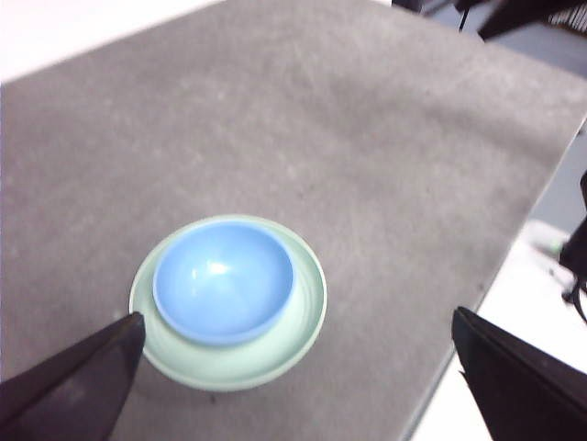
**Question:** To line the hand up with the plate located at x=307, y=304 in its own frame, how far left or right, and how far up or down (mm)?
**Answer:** right by 7; down by 167

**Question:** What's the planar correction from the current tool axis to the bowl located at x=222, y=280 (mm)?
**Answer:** left by 88; down by 153

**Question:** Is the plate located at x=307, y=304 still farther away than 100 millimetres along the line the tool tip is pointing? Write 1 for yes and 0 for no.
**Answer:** 1

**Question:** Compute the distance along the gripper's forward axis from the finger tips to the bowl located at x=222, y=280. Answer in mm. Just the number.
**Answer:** 306

